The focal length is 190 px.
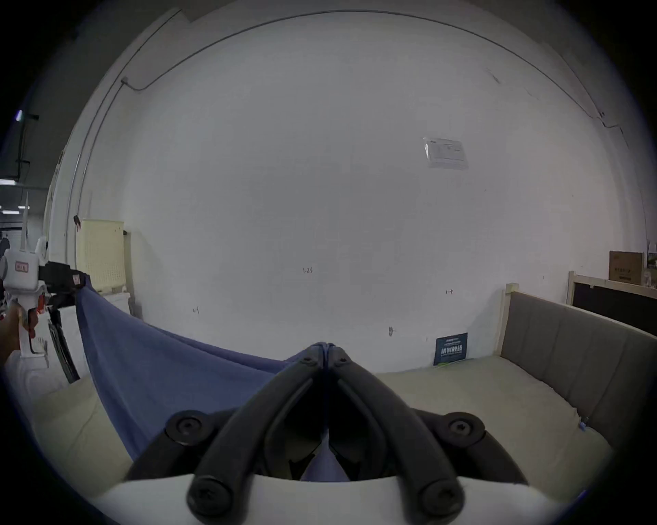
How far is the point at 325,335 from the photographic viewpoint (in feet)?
2.625

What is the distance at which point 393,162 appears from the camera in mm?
740

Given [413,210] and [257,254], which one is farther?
[257,254]

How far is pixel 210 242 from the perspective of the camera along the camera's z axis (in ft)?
2.731

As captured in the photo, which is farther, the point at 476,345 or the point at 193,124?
the point at 193,124

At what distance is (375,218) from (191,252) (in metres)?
0.917

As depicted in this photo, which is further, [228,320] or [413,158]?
[228,320]

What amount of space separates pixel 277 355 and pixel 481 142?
4.932ft

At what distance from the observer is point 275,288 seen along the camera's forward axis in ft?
2.663

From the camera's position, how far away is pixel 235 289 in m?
0.831

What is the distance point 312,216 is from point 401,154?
0.487m

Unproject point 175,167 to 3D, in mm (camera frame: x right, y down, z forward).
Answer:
(-921, -572, 838)

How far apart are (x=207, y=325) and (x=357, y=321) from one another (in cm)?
76.3

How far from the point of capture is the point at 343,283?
785 millimetres

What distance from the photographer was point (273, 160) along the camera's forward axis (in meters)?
0.784

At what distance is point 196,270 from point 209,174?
50.3cm

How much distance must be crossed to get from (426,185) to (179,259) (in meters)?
1.281

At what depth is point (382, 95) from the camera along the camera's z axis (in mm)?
719

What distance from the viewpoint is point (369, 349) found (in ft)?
2.580

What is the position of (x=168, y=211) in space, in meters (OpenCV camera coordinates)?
(-0.936, -0.301, 0.855)

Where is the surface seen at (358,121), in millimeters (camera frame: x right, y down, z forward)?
(138, -659, 740)
